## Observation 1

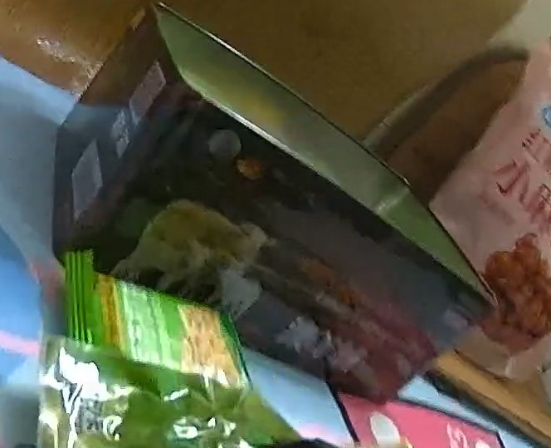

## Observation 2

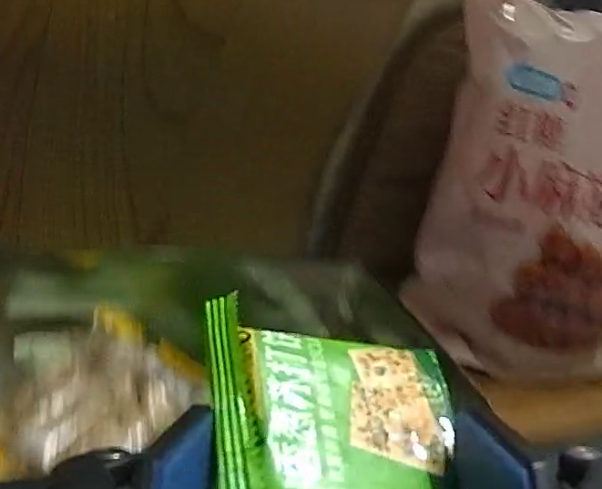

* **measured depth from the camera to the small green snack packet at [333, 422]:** 14.6cm
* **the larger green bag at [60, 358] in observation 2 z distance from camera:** 23.4cm
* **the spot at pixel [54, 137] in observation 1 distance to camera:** 29.2cm
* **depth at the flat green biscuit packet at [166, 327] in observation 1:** 20.5cm
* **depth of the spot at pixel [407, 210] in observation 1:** 39.1cm
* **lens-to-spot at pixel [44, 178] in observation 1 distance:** 25.8cm
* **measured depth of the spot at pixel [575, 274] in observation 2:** 39.7cm
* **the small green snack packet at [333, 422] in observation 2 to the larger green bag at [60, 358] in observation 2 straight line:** 13.0cm
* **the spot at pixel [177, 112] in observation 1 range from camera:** 20.2cm
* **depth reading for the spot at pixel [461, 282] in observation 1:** 28.4cm
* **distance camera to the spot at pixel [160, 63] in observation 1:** 22.1cm
